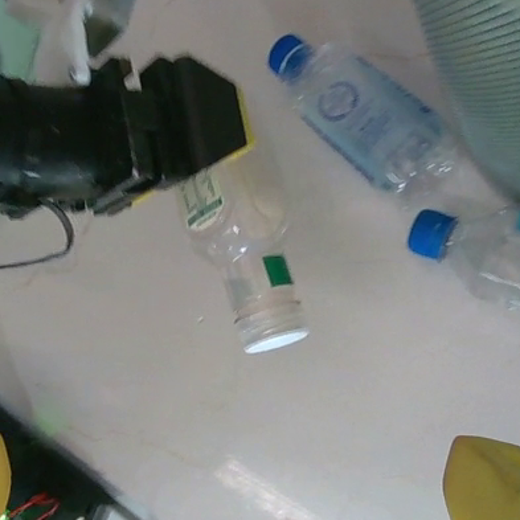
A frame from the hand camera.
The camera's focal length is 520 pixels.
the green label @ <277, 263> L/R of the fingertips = right
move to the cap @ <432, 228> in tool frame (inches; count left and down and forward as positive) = -5.0, 1.9, 9.2
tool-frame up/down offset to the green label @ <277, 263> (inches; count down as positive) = 2.1
